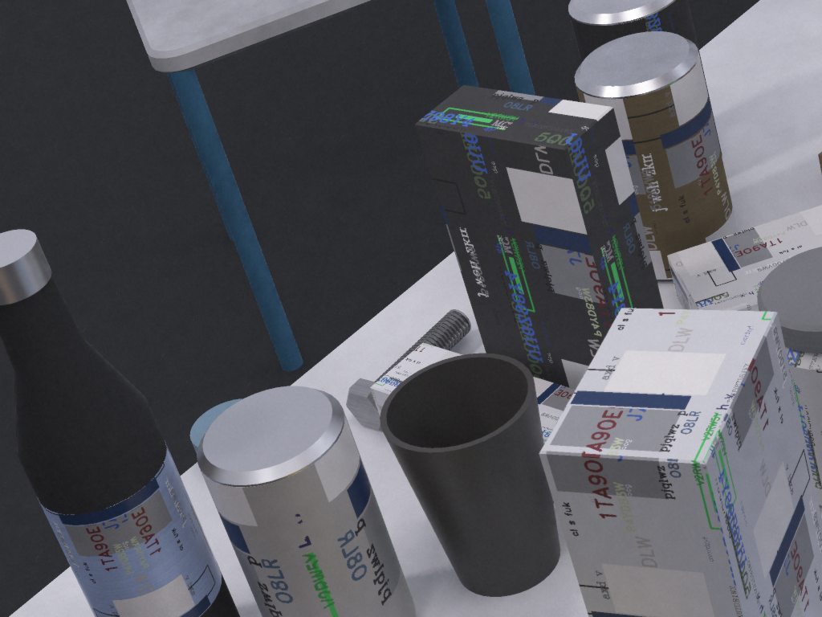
Prompt: What distance separates the can near (664,138) from the camera? Use millimetres. Answer in a sentence.
Response: It's roughly 1025 mm from the lens.

Prompt: Report the depth value at the box near (539,223). Use millimetres. Answer in a sentence.
Response: The box near (539,223) sits about 913 mm away.

Prompt: How far off is the cup near (481,477) from whoever took this picture? Use millimetres. Answer in a sentence.
Response: I'd estimate 855 mm.

Prompt: Order the spot at (697,205) and the spot at (389,268) by distance to the camera: which is closest? Tell me briefly.
Response: the spot at (697,205)

